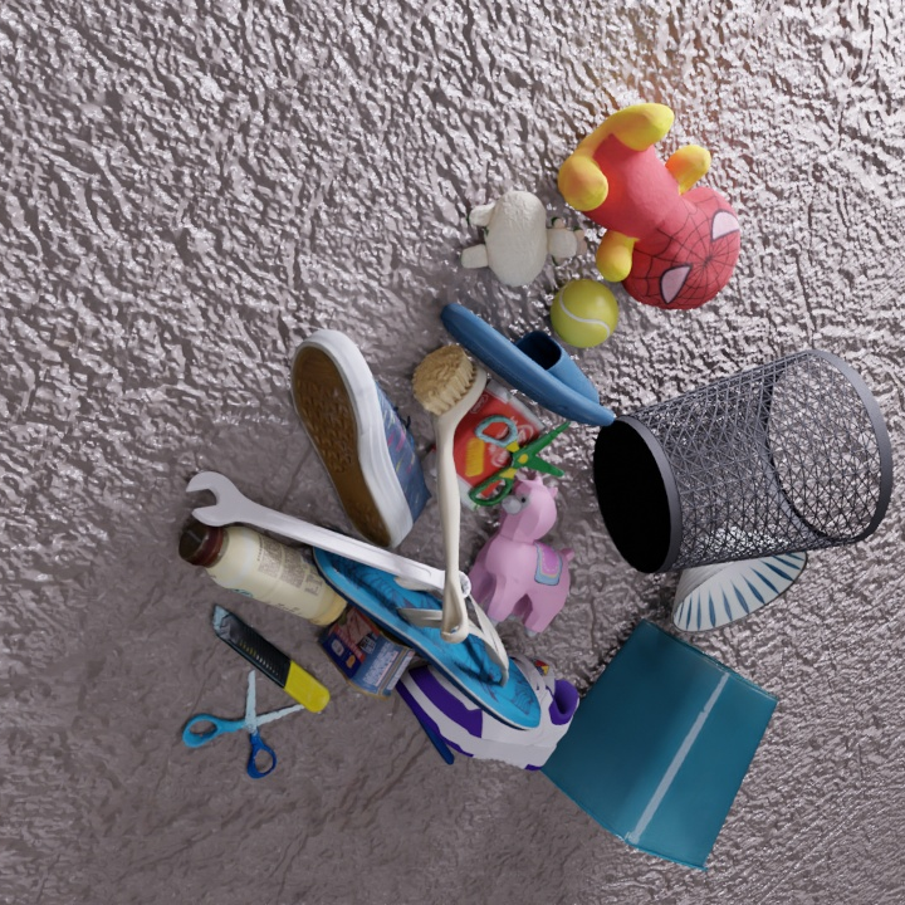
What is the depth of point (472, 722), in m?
1.17
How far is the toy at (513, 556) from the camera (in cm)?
119.8
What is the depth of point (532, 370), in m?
1.05
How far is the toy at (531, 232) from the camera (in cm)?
103.7
